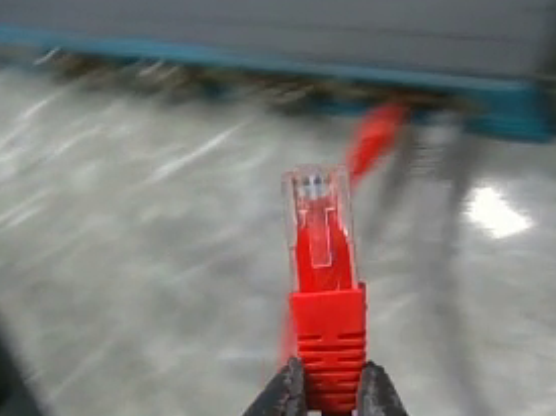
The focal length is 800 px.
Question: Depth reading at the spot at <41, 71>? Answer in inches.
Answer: 20.1 inches

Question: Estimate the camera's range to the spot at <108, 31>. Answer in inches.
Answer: 16.9 inches

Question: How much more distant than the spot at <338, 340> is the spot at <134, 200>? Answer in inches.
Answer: 11.5 inches

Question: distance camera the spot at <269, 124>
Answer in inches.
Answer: 15.9 inches

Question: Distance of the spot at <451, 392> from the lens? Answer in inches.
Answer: 11.8 inches

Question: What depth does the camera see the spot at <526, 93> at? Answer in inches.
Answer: 11.5 inches

